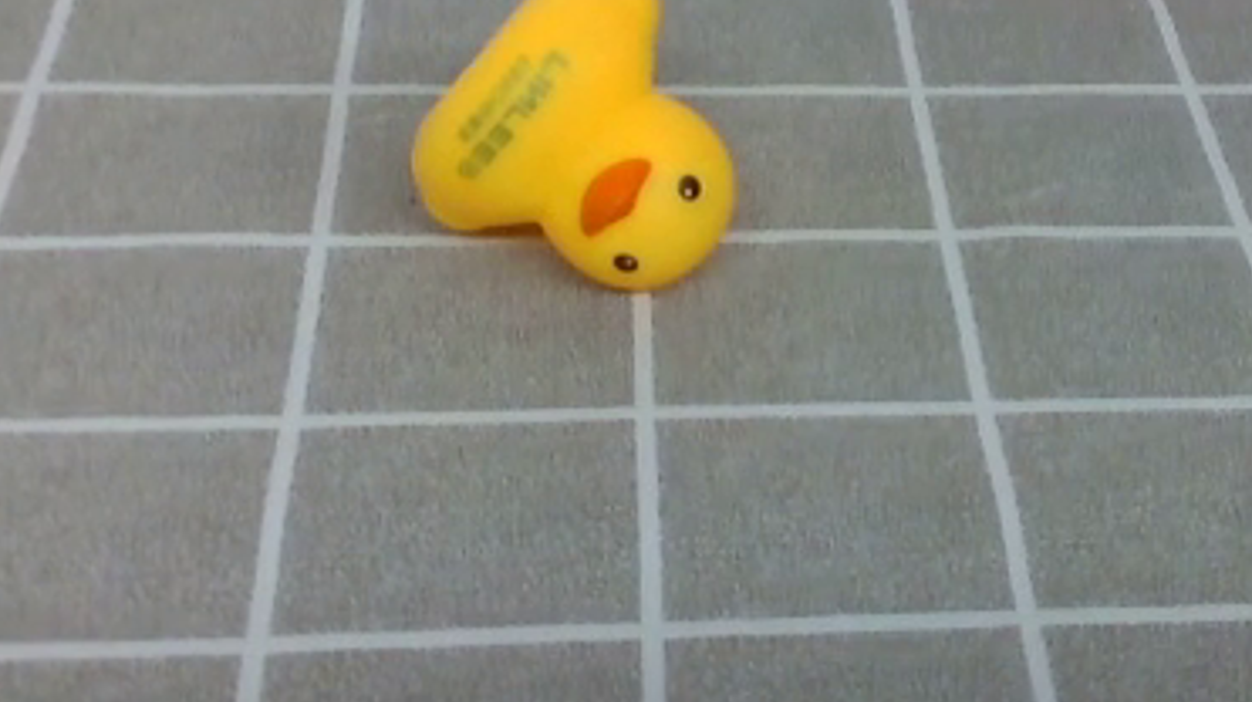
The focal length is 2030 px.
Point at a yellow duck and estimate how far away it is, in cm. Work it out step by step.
Pixel: (558, 140)
Opposite edges: (484, 51), (718, 245)
Apparent size = √((718 − 484)² + (245 − 51)²) = 304 px
Physical size ≈ 4.4 cm
Distance = focal length × physical size ÷ apparent size = 2030 × 4.4 ÷ 304 = 29.4 cm
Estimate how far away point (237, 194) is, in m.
0.33
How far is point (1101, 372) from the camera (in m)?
0.31
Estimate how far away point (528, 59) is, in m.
0.29
